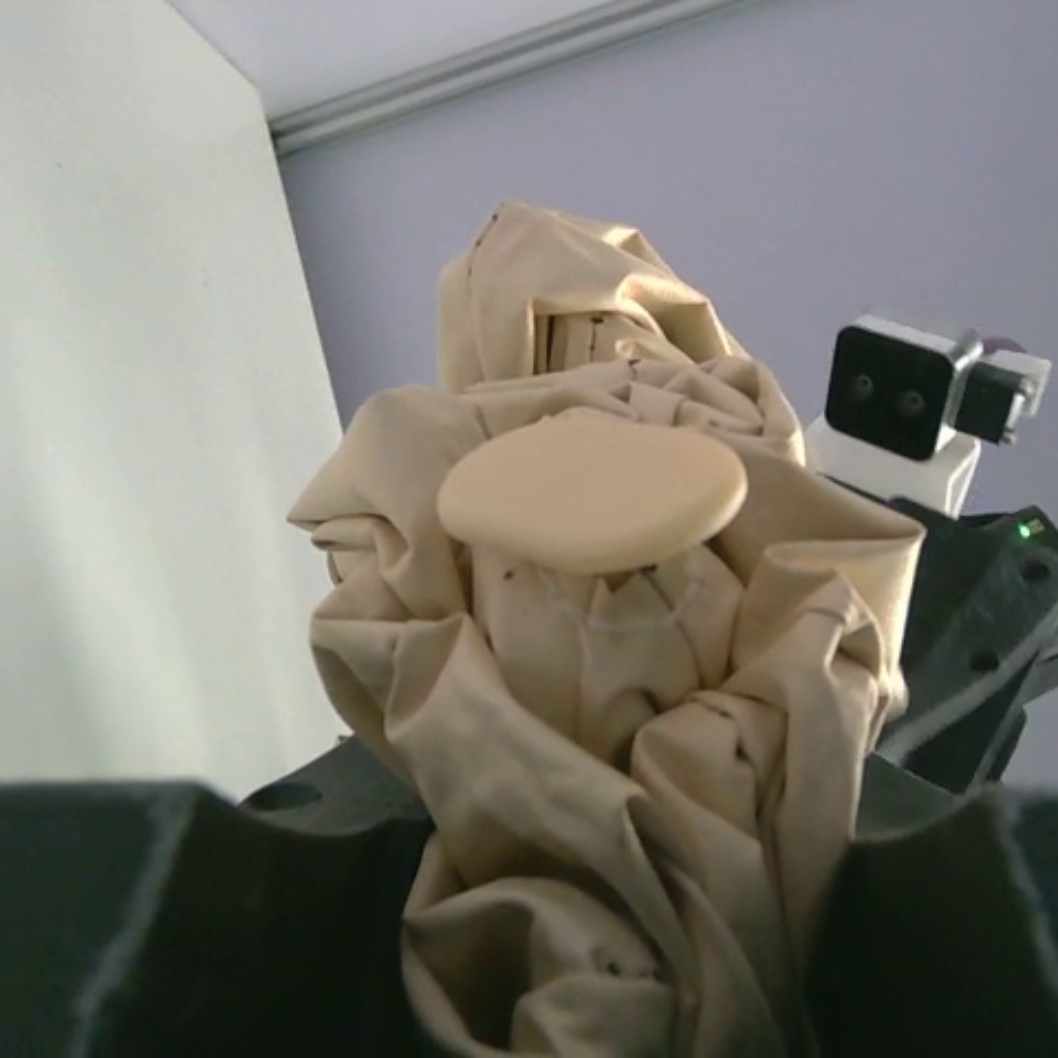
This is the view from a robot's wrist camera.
- Quick check: the round cap at (591, 490) wider than 60 millimetres? Write 1 for yes and 0 for no.
- 0
- What's the distance to the fabric at (613, 662) from the camera position? Use a full sentence.
- The estimated depth of the fabric at (613, 662) from the camera is 83 millimetres.
